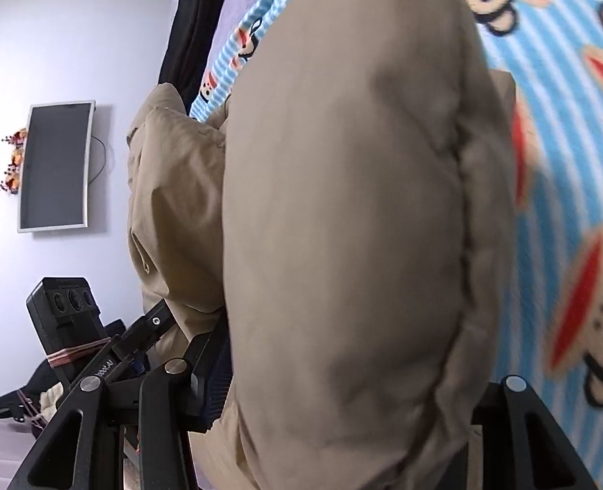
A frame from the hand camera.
the spot at 78,185 z distance from camera - 1.25 meters
nearer the camera, the spot at 107,84 or the spot at 128,389 - the spot at 128,389
the wall screen located at 56,164 z-depth - 1.17 meters
distance from camera to the spot at 48,228 - 1.16 meters
depth of the spot at 191,425 - 0.07 meters
estimated 3D distance, the spot at 48,228 to the wall screen located at 56,164 - 0.35 meters
depth of the spot at 96,144 - 1.34 meters
